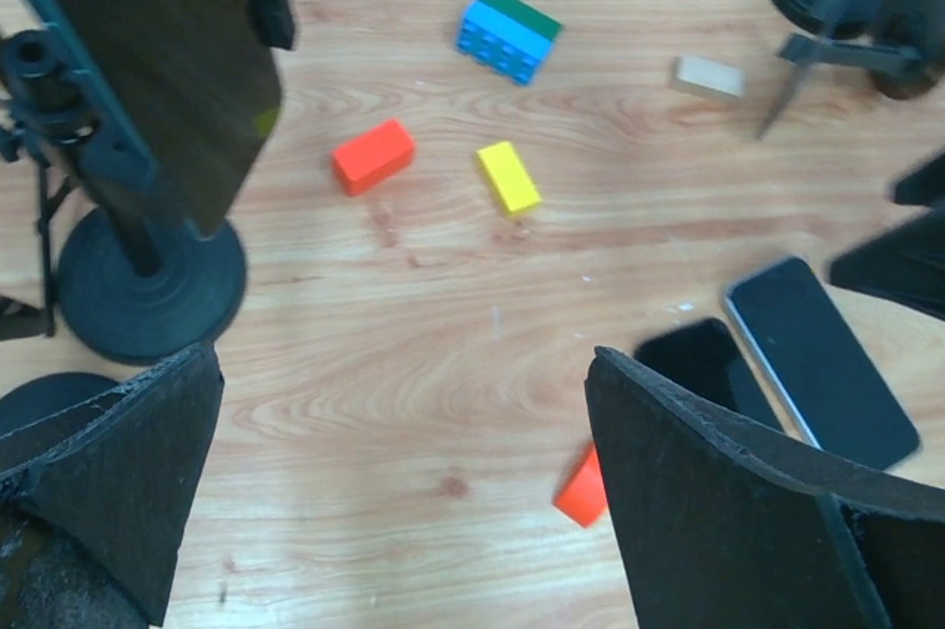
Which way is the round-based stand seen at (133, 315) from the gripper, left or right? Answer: left
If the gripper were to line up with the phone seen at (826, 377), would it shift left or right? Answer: right
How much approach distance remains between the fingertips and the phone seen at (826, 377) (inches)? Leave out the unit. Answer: 5.2
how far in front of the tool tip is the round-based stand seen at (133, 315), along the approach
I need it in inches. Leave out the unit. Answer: 5.3
